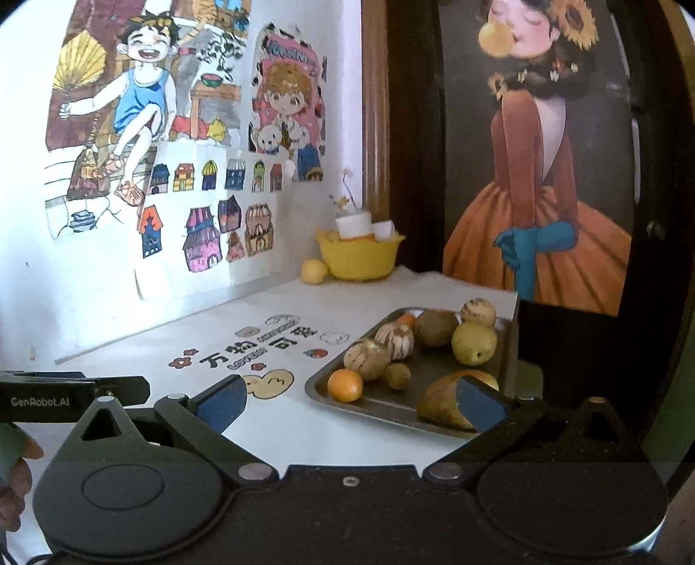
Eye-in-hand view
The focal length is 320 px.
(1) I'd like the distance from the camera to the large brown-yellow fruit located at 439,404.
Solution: 253 mm
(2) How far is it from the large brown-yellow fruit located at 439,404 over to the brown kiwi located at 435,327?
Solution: 169 mm
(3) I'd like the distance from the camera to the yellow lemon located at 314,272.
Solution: 708 mm
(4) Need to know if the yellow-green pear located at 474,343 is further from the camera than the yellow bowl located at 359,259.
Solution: no
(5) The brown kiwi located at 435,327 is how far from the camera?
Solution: 410 mm
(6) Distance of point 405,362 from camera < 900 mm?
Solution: yes
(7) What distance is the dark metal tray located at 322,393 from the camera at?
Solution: 319 mm
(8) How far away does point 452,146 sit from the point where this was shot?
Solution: 876 mm
